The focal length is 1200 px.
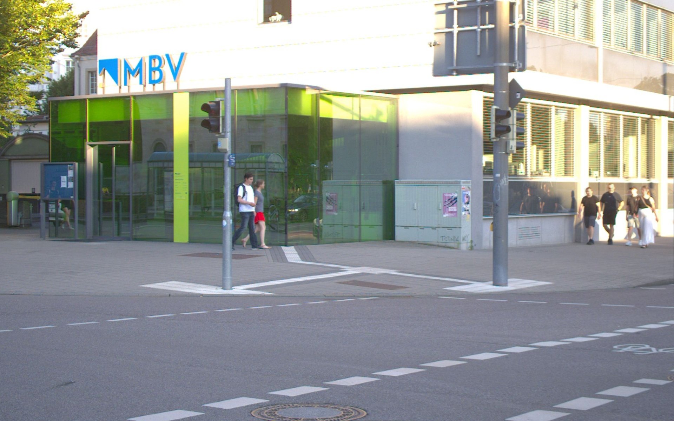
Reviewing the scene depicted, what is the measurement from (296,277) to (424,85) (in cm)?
1117

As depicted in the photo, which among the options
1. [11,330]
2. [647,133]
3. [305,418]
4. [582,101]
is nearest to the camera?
[305,418]

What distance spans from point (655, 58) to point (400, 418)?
32.6 m

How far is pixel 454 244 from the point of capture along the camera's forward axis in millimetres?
30694

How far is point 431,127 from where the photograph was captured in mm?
31723

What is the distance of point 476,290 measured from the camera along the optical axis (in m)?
21.0

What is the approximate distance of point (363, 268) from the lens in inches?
928

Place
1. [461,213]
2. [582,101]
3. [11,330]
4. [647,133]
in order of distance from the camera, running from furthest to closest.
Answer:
[647,133] → [582,101] → [461,213] → [11,330]

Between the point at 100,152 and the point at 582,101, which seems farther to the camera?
the point at 582,101

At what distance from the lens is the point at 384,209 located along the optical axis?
3202 cm

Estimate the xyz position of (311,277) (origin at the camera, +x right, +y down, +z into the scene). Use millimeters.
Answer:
(-420, 1287, 21764)

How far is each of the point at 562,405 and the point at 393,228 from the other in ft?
76.1

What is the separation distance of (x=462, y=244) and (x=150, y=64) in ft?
40.3

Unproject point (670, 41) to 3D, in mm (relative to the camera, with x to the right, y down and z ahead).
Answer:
(11265, -5485, 40360)

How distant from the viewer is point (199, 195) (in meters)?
30.0

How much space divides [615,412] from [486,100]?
23.0 meters

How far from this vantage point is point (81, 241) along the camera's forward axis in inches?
1180

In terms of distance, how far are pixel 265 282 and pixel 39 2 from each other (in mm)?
19411

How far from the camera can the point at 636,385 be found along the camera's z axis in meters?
9.63

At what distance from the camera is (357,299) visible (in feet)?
62.7

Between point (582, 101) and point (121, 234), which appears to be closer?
point (121, 234)

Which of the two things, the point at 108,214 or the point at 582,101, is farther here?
the point at 582,101

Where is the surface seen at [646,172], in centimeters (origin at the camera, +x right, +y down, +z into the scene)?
(1044, -112, 4023)
